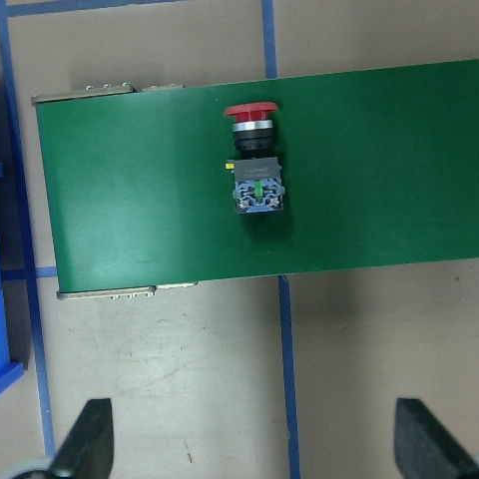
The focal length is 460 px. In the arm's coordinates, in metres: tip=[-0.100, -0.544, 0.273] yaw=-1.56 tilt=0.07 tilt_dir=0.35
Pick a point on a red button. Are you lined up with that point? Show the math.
Red button: pixel (254, 165)
Going straight down, the gripper lands at: (245, 289)
Error right in the image: about 0.008 m
Error up in the image: about 0.106 m
Image right, in the arm's axes = (cos(yaw), sin(yaw)) = (cos(-1.56), sin(-1.56)) = (0.011, -1.000)
Image up, in the arm's axes = (-sin(yaw), cos(yaw)) = (1.000, 0.011)
Move = error right * image right + error up * image up = 0.008 * (0.011, -1.000) + 0.106 * (1.000, 0.011) = (0.106, -0.007) m
New position = tip + move = (-0.100, -0.544) + (0.106, -0.007) = (0.006, -0.551) m
Length of the move = sqrt(0.106^2 + (-0.007)^2) = 0.106 m
Lined up (within 0.02 m)? 0.106 >= 0.02, so no
